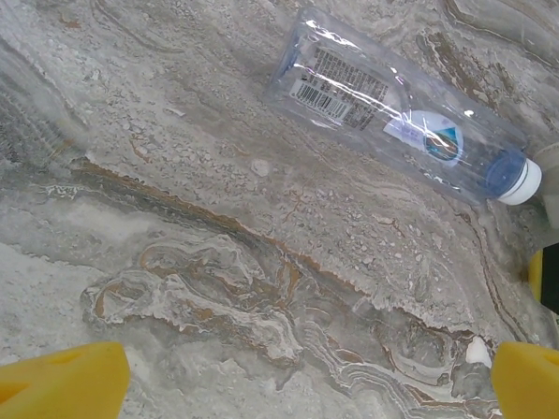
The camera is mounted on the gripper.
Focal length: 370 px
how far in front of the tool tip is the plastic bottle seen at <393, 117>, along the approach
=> 130 mm
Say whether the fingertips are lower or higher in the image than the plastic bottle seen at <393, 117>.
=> Lower
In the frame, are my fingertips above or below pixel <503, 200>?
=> Below
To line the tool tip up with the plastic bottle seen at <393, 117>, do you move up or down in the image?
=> Up
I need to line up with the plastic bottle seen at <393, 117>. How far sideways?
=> 44 mm to the right
